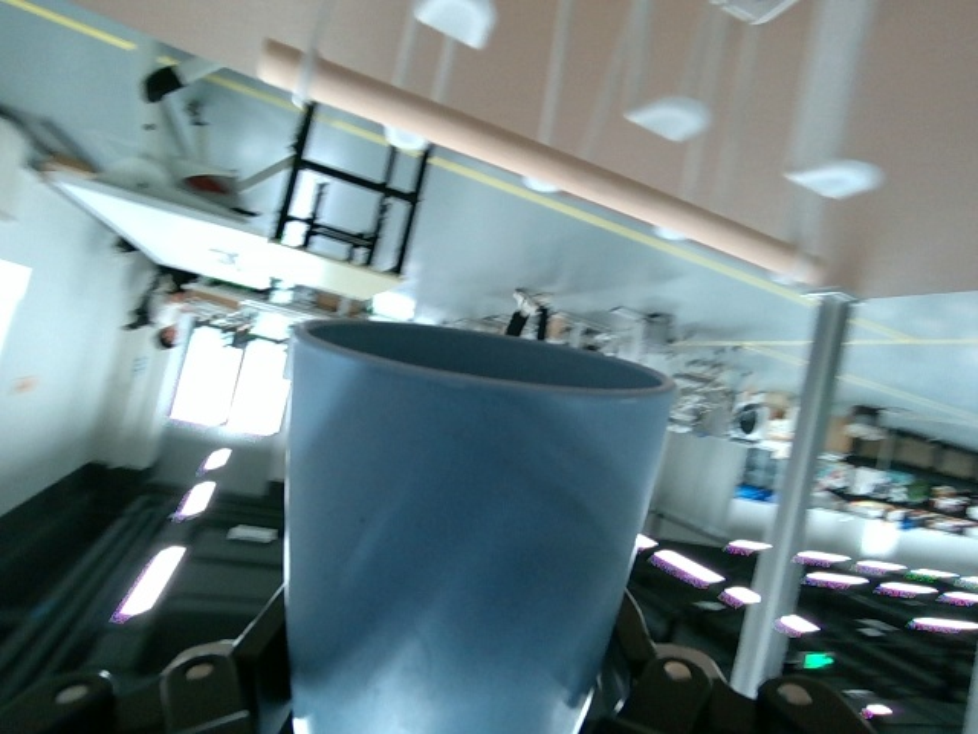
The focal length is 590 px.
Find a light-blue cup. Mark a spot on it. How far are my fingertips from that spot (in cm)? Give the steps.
Where the fingertips would meet: pixel (456, 597), depth ≈ 16.4 cm
Light-blue cup: pixel (474, 470), depth ≈ 9.7 cm
Ahead = object depth - fingertip depth = 9.7 - 16.4 = -6.7 cm
Right of the fingertips ≈ 0.7 cm
Down from the fingertips ≈ -4.6 cm
Total distance = sqrt(ahead^2 + right^2 + down^2) = sqrt((-6.7)^2 + 0.7^2 + (-4.6)^2) = 8.2 cm
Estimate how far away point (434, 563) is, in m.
0.103
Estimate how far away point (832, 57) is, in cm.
27.2
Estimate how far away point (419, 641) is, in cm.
10.8
